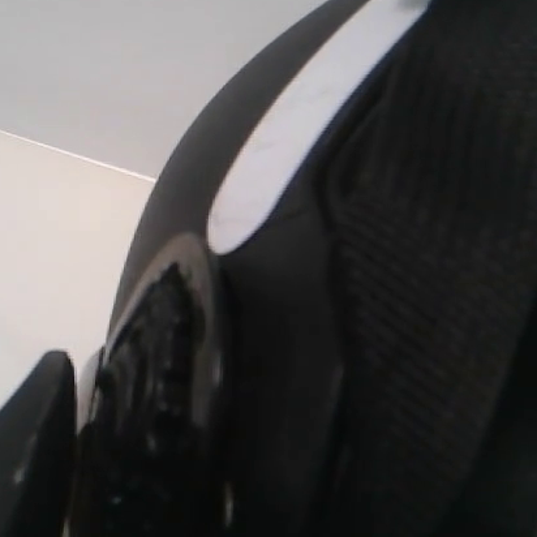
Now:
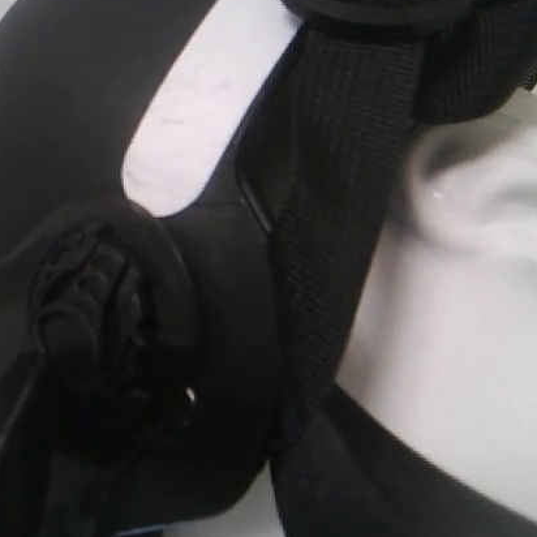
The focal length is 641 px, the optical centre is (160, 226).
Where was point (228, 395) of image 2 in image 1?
moved
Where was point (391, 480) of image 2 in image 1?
on the gripper
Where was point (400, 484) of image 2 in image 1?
on the gripper
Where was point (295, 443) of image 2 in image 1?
on the gripper
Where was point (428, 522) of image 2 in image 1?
on the gripper
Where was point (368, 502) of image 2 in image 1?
on the gripper
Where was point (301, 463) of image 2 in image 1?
on the gripper
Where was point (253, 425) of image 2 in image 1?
on the gripper
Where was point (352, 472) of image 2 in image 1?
on the gripper
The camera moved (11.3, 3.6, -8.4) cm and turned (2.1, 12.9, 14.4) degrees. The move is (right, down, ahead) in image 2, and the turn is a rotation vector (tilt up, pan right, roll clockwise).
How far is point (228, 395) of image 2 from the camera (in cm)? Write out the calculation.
In image 1: it moved, so can't triangulate
Depth by eye ≈ 8.9 cm
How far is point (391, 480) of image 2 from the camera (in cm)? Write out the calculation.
In image 1: it moves with the camera, so can't triangulate
Depth by eye ≈ 7.2 cm
